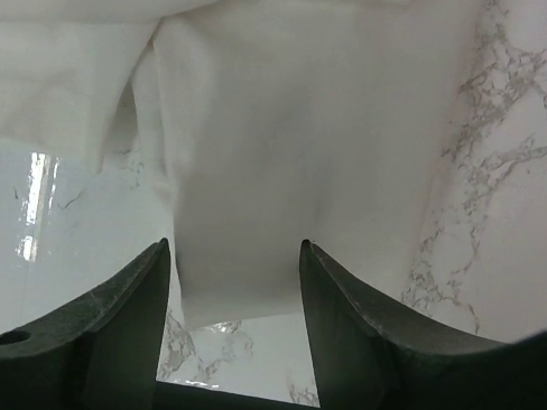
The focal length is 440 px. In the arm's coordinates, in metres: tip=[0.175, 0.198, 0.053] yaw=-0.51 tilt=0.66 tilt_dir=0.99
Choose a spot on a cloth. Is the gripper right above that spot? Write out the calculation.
Cloth: pixel (289, 55)
Going straight down, the gripper lands at: (231, 242)
Error right in the picture: about 0.022 m
Error up in the picture: about 0.067 m
Picture right, in the arm's axes = (cos(yaw), sin(yaw)) = (cos(-0.51), sin(-0.51)) = (0.873, -0.488)
Picture up, in the arm's axes = (-sin(yaw), cos(yaw)) = (0.488, 0.873)
Move = error right * picture right + error up * picture up = 0.022 * (0.873, -0.488) + 0.067 * (0.488, 0.873) = (0.052, 0.048) m
Goal = tip + move = (0.175, 0.198) + (0.052, 0.048) = (0.227, 0.246) m
Length of the move = sqrt(0.052^2 + 0.048^2) = 0.071 m
Lined up (within 0.02 m)? 0.071 >= 0.02, so no
